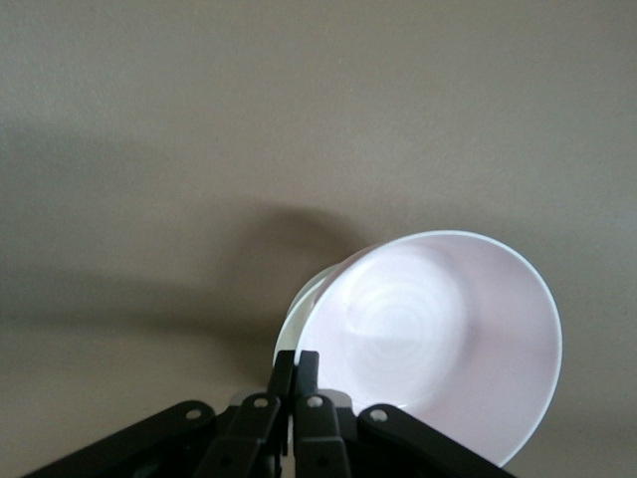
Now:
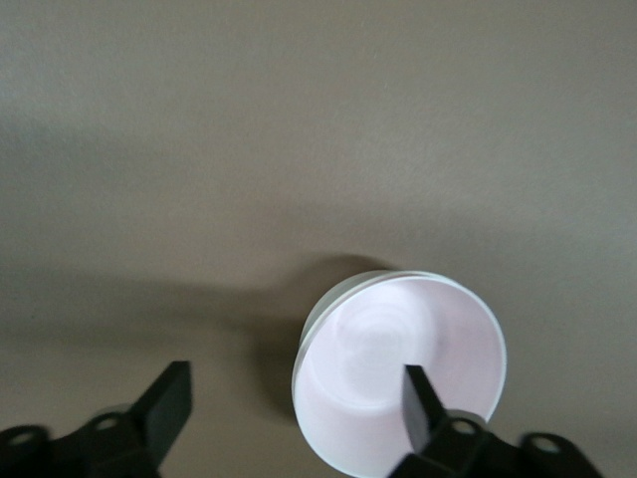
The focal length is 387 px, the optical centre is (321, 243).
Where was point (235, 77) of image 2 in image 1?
[202, 87]
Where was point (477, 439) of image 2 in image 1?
on the gripper
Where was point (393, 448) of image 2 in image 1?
hidden
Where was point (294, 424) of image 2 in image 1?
hidden
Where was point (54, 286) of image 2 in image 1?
[32, 290]
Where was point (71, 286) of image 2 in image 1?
[49, 290]
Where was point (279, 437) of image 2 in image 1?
hidden
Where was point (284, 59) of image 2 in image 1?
[249, 69]
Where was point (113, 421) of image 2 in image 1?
on the gripper
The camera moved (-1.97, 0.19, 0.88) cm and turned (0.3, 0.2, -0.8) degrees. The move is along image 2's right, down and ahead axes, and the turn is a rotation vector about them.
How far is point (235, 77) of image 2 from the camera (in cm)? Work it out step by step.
Match in image 1: (202, 87)
Lens distortion: small
With the camera's turn undone = (202, 87) rotated by (-0.3, -0.2, 0.8) degrees = (203, 88)
Shift in x = 203 - 235 = -32 px
Pixels from centre = 203 - 321 = -118 px
Depth = (focal length * move right - pixels from centre * move ahead) / shift = (387 * (-1.97) - (-118) * 0.88) / (-32) = (-762.39 - (-103.84)) / (-32) = -658.55 / (-32) = 20.6 cm
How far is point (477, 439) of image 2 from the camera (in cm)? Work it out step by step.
Match in image 1: it moves with the camera, so can't triangulate
Depth ~ 10.2 cm
